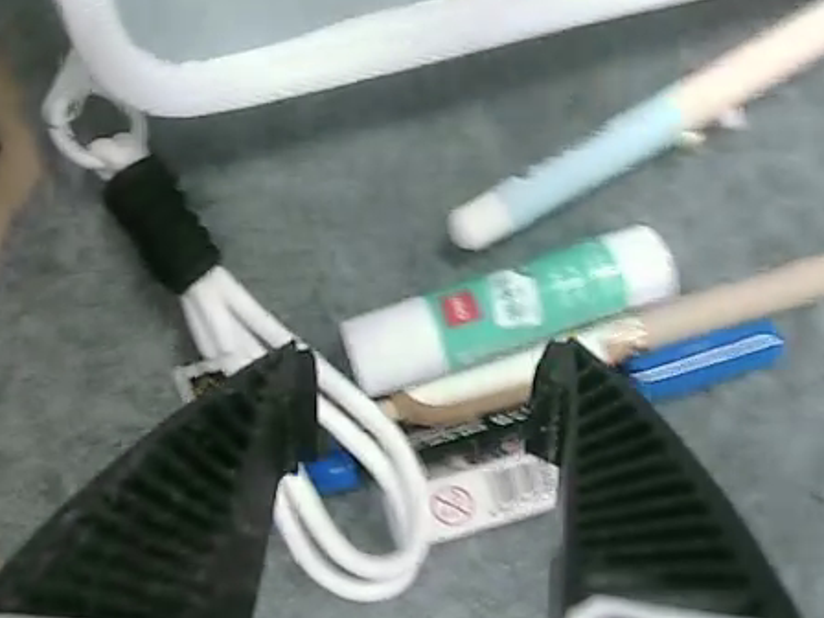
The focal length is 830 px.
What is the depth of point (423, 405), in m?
0.208
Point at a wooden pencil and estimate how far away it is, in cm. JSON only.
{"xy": [755, 286], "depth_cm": 21.9}
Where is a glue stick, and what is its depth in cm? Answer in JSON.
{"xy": [515, 311], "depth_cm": 20.5}
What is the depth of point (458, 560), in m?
0.225
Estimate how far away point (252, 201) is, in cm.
20.9
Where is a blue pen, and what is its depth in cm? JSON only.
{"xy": [709, 359], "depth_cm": 21.3}
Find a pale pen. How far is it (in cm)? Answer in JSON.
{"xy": [681, 114], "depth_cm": 20.8}
